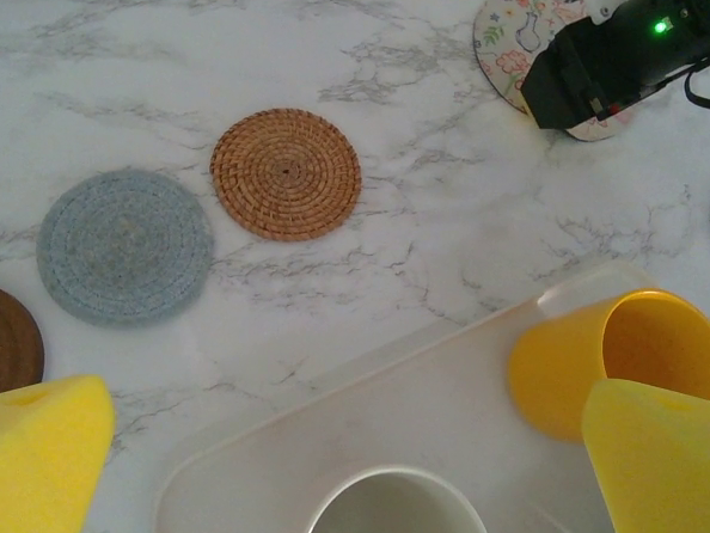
distance camera the yellow cup located at x=559, y=373
Tell me briefly.

I'd say 26.3 centimetres.

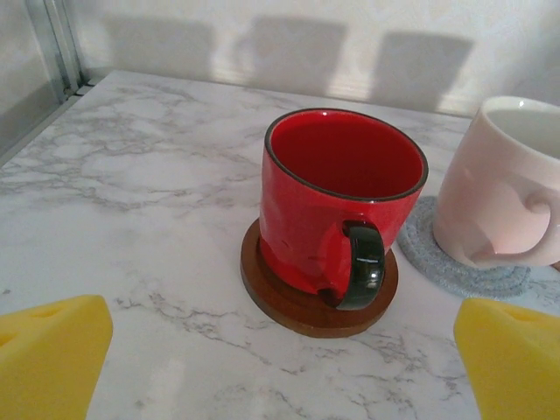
distance camera the red cup located at x=337, y=206
Tell me briefly.

I'd say 15.5 centimetres.

